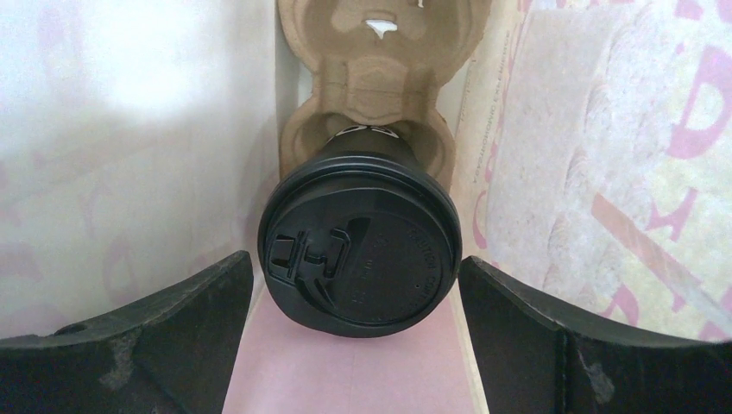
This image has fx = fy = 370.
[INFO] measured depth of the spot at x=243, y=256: 13.6 cm
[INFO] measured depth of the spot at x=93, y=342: 5.9 cm
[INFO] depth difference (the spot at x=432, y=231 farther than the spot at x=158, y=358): 5.5 cm
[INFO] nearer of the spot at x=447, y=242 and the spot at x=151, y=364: The spot at x=151, y=364
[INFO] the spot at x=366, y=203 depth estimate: 12.8 cm
